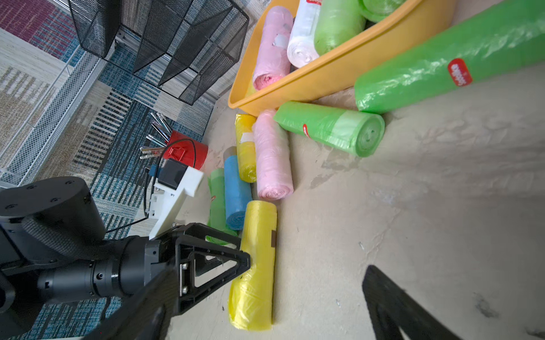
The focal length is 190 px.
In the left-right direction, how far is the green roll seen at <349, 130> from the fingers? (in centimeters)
7.7 cm right to line up with the green roll seen at <349, 130>.
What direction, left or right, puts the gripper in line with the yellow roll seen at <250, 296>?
From what I can see, left.
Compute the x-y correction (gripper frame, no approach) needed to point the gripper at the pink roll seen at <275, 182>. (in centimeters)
The alignment correction needed for the pink roll seen at <275, 182> in gripper coordinates is 0.7 cm right and 3.9 cm down.
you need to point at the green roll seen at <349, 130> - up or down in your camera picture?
The answer is up.
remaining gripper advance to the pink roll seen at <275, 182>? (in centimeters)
About 15.5 cm, forward only.
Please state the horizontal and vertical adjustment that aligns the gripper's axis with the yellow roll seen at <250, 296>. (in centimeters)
To line the gripper up with the yellow roll seen at <250, 296> in its own frame, it should move 2.2 cm left and 12.7 cm down.
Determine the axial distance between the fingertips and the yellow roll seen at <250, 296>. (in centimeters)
6.9 cm or so.
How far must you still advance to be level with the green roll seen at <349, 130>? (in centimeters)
About 12.2 cm.
